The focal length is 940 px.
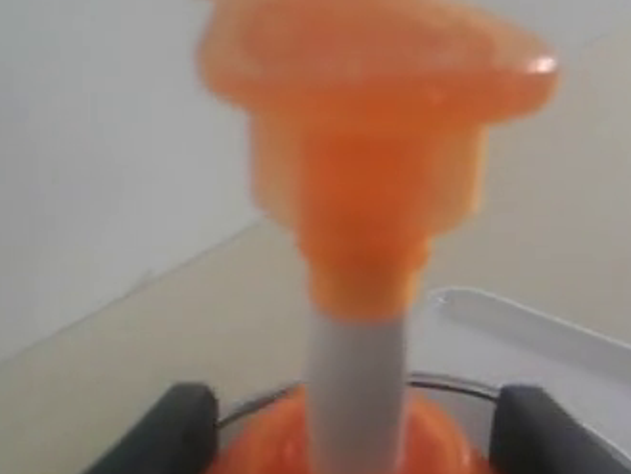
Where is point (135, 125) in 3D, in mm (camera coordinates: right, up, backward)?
(-108, 67, -572)

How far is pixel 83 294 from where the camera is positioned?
590 mm

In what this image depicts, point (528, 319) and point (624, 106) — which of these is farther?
point (624, 106)

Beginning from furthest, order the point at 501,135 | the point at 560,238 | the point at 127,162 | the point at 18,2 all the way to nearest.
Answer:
the point at 501,135 > the point at 560,238 > the point at 127,162 > the point at 18,2

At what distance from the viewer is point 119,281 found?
2.002 feet

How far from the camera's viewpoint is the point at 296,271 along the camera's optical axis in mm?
645

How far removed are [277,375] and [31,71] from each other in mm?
214

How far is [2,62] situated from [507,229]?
0.372 m

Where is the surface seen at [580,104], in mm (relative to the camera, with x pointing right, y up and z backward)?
(256, 128, -900)

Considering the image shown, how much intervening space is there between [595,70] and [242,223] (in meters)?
0.488

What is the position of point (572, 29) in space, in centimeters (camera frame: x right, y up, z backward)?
(27.3, 22.0, -99.1)

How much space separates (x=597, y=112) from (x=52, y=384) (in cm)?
57.0

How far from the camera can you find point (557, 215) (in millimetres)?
709

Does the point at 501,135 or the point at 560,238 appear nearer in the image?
the point at 560,238

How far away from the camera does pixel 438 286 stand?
0.625m

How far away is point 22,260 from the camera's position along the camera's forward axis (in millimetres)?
546

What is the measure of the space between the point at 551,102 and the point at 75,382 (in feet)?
1.812

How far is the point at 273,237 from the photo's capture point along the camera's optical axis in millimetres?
686

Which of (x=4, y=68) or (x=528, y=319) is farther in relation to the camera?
(x=528, y=319)

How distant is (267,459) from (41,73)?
0.451 metres

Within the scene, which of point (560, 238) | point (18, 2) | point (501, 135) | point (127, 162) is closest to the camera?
point (18, 2)

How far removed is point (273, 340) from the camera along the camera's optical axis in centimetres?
57.7

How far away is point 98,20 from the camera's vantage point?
1.722 feet
